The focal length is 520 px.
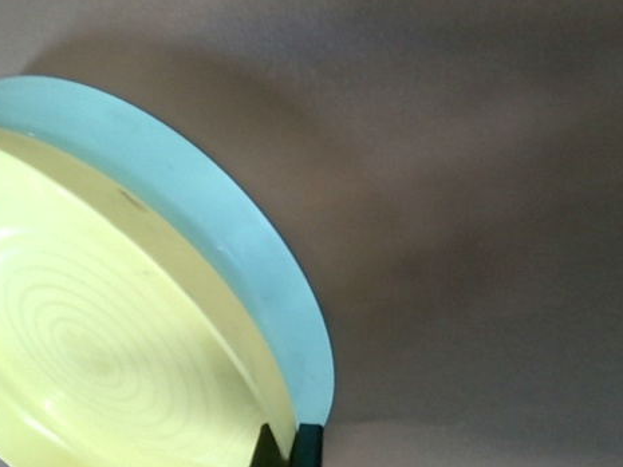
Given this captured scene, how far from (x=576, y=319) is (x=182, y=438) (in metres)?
0.142

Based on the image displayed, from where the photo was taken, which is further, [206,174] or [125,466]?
[125,466]

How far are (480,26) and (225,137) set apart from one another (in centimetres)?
7.4

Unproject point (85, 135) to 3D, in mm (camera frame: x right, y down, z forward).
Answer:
(-69, -30, 162)

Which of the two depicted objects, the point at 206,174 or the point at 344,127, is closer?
the point at 344,127

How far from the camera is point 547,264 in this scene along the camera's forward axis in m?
0.125

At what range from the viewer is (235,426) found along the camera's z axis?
172 mm

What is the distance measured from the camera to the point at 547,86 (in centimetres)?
10.7

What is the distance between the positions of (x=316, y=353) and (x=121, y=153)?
0.290ft

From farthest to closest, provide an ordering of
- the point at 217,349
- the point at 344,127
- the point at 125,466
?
the point at 125,466, the point at 217,349, the point at 344,127

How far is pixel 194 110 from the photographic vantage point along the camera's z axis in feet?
0.492

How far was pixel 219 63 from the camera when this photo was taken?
139 millimetres

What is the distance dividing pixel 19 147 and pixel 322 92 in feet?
0.245

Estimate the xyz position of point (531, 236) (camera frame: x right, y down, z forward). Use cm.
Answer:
(5.3, 0.1, 12.3)

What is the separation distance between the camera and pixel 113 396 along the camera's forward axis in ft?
0.638

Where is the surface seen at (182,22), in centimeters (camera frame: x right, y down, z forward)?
(-3.3, -5.4, 13.8)

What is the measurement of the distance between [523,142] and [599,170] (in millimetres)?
17

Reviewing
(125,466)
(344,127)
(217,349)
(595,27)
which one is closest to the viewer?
(595,27)

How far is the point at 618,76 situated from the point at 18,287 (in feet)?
0.612

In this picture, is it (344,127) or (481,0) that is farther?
(344,127)

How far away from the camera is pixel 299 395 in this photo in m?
0.176

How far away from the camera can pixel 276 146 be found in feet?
0.471

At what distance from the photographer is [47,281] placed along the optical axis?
6.78 inches
